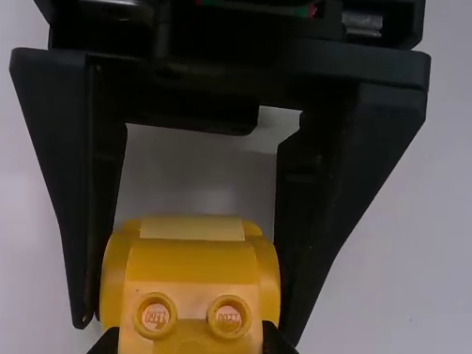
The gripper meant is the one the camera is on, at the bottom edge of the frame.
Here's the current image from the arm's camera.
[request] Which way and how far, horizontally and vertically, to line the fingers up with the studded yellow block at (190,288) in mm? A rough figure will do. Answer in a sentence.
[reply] Along its own axes, the gripper should go toward the studded yellow block at (190,288) by 0 millimetres right and 20 millimetres up.
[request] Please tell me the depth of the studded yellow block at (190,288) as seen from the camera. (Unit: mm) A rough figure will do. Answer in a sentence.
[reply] Relative to the camera, the studded yellow block at (190,288) sits at a depth of 84 millimetres.
